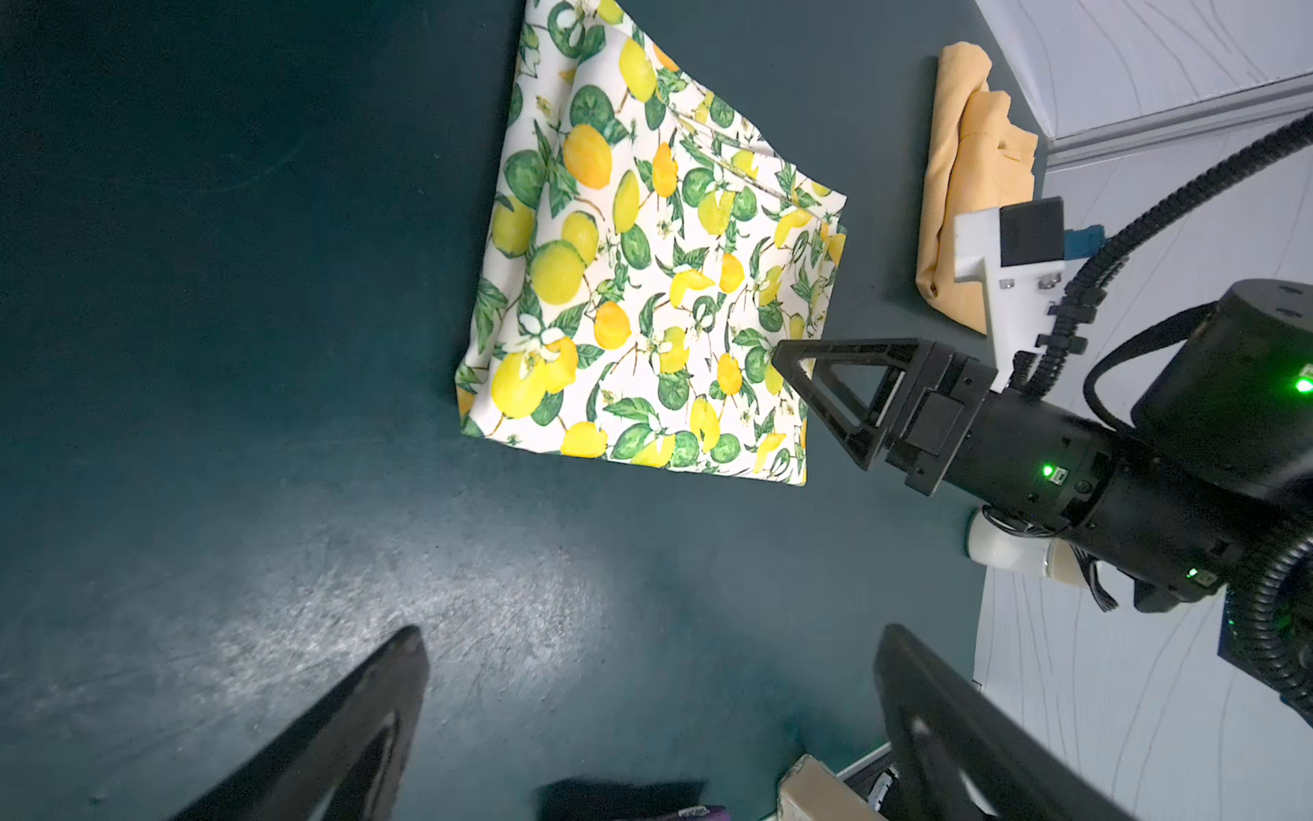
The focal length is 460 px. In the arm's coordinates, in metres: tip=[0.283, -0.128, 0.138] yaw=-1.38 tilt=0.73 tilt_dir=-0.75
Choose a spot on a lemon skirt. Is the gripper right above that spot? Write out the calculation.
Lemon skirt: at (663, 254)
Spot straight below the gripper: (467, 511)
Offset right in the picture: about 0.091 m
Offset up in the picture: about 0.110 m
Picture right, in the arm's axes = (cos(yaw), sin(yaw)) = (cos(-1.38), sin(-1.38)) = (0.190, -0.982)
Picture up, in the arm's axes = (-sin(yaw), cos(yaw)) = (0.982, 0.190)
Move = offset right * picture right + offset up * picture up = 0.091 * (0.190, -0.982) + 0.110 * (0.982, 0.190) = (0.125, -0.068) m
Goal = tip + move = (0.283, -0.128) + (0.125, -0.068) = (0.408, -0.196) m
Distance to move = sqrt(0.125^2 + (-0.068)^2) = 0.142 m
Lined up (within 0.02 m)? 0.142 >= 0.02, so no
